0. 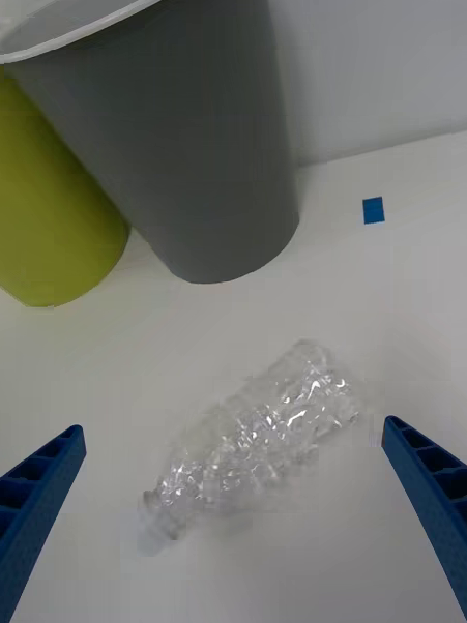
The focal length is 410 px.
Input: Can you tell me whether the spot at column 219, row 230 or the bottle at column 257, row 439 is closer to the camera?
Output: bottle at column 257, row 439
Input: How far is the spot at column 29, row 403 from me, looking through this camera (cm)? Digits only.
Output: 37.8
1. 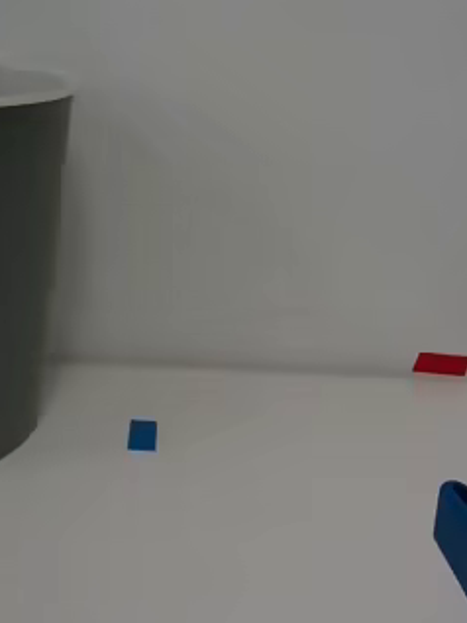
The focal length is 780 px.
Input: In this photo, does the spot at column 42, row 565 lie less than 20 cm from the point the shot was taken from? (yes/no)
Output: no
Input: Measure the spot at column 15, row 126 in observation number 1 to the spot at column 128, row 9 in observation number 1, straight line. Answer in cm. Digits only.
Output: 18.3
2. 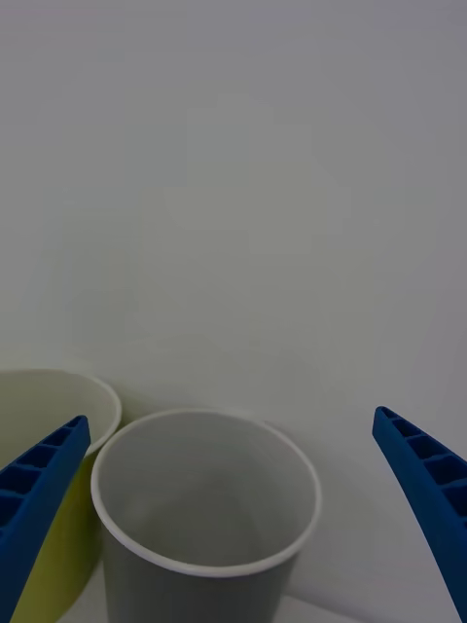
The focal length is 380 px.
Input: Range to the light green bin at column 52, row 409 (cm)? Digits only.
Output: 48.6
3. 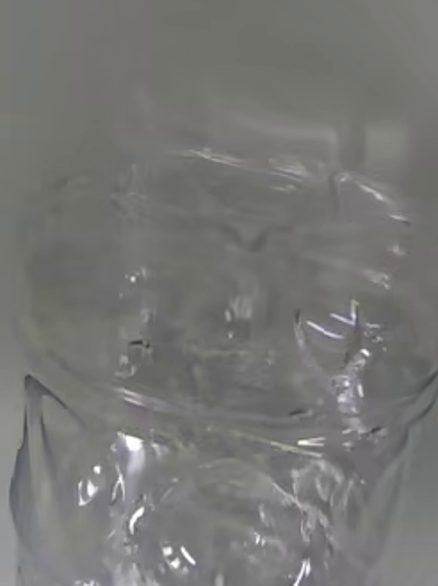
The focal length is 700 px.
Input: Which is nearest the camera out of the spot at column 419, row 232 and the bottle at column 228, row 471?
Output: spot at column 419, row 232
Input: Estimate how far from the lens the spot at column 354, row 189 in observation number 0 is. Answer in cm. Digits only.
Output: 42.1
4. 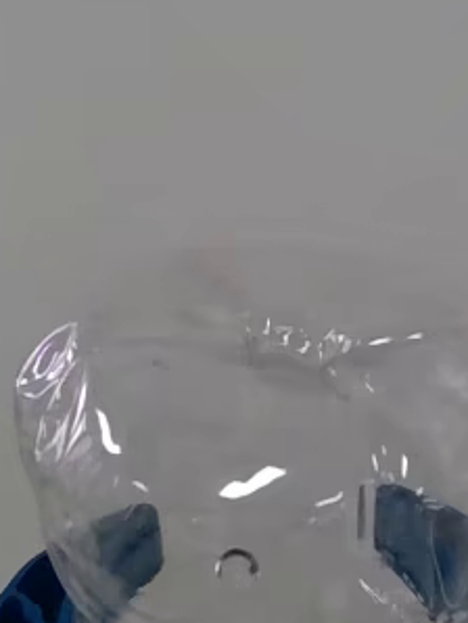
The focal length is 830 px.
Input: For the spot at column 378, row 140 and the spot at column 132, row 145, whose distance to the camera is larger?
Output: spot at column 132, row 145
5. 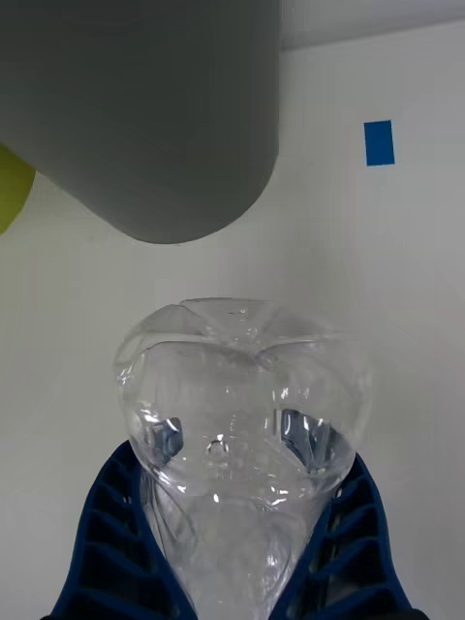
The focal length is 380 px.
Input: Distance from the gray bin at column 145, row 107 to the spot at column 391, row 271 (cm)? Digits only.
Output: 17.6
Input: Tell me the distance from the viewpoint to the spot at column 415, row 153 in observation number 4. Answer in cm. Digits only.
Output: 25.2
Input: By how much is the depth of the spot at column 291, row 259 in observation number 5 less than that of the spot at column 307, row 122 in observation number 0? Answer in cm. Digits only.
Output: 18.7
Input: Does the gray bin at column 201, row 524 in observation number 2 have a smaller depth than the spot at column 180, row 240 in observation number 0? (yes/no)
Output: no
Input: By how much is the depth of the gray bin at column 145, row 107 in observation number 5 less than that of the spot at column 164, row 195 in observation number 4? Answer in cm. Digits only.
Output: 14.3
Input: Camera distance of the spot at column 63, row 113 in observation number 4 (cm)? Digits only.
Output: 31.5
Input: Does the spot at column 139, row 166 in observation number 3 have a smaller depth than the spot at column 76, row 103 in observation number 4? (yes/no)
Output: yes
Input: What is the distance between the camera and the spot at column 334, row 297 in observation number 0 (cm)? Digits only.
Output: 34.3
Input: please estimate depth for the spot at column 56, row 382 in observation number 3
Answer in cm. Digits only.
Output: 14.9
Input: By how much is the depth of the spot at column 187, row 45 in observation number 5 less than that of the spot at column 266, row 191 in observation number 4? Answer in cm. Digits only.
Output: 13.7
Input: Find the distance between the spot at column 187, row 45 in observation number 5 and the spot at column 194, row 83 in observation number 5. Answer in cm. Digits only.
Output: 1.8
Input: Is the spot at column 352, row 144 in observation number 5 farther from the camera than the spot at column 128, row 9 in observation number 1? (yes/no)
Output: no
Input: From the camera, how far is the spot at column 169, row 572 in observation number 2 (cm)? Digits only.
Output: 26.6
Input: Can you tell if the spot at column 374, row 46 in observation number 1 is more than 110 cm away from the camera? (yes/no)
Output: no
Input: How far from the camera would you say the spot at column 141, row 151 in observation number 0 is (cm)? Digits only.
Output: 28.3
